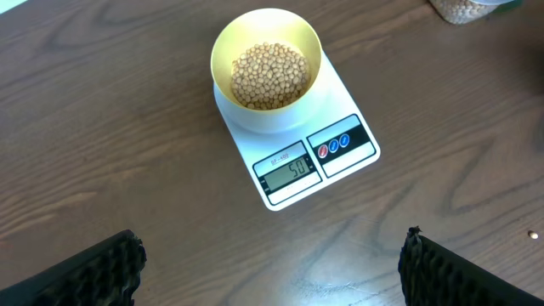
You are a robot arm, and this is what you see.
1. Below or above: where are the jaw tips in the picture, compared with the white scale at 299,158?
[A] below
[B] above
A
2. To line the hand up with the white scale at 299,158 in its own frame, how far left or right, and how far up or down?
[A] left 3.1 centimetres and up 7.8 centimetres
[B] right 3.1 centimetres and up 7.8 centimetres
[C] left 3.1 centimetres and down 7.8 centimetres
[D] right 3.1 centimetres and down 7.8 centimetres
D
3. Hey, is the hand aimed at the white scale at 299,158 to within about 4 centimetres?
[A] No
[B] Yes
A
